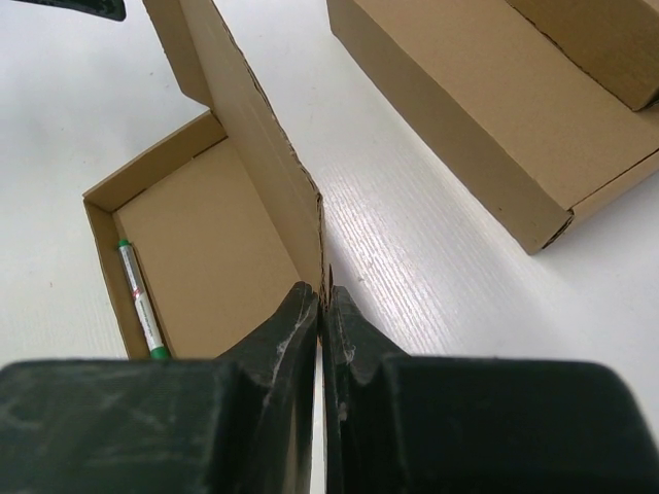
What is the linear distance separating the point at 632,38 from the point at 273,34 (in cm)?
28.6

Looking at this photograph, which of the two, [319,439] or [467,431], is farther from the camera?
[319,439]

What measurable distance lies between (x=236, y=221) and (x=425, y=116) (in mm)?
165

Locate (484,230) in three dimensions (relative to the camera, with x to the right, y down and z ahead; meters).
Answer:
(0.109, -0.010, 0.279)

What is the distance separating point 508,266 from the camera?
0.27m

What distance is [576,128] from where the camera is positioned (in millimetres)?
224

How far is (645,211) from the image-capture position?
259mm

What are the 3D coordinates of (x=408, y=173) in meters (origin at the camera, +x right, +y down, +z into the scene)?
(0.061, -0.053, 0.304)

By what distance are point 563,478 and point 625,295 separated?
0.28m

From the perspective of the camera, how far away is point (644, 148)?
212mm

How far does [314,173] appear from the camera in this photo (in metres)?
0.32

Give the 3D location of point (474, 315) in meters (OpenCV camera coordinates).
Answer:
(0.096, 0.047, 0.264)

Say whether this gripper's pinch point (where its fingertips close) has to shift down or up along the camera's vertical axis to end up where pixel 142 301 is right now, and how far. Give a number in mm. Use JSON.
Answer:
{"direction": "down", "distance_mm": 26}

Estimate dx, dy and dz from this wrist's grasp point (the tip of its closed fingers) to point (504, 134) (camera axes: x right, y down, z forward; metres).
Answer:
(0.105, -0.082, 0.083)

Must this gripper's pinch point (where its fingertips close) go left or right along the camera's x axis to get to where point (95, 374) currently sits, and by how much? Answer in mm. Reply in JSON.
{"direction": "left", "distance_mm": 16}

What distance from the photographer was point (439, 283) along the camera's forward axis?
0.28m

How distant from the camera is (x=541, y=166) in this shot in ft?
0.73

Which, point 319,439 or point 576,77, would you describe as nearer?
point 576,77

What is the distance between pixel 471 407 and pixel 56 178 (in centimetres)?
45.0

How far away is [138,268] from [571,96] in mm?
328

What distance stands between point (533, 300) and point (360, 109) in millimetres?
194

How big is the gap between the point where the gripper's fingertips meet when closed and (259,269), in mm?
164

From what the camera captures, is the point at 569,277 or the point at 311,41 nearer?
the point at 569,277

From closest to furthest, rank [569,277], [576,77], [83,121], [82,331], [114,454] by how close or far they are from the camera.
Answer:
[114,454]
[576,77]
[569,277]
[82,331]
[83,121]

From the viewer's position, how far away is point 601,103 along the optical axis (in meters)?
0.22

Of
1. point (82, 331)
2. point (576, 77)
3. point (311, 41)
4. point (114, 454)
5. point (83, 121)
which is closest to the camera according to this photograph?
point (114, 454)

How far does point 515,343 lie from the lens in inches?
9.97
